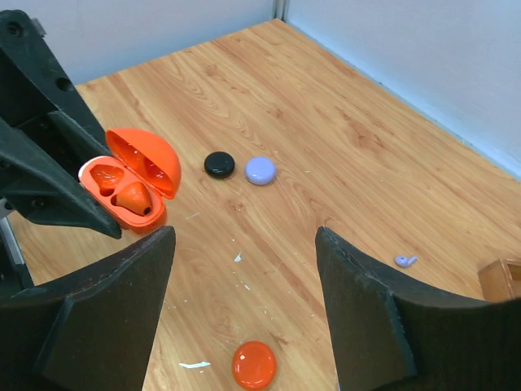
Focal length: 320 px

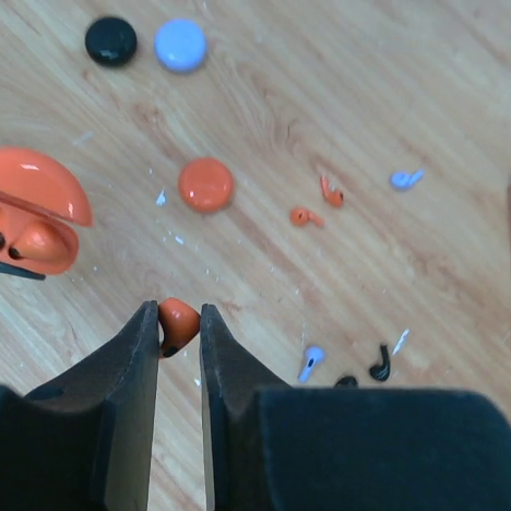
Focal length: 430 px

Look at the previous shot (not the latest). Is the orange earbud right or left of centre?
Left.
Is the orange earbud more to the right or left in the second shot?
Right.
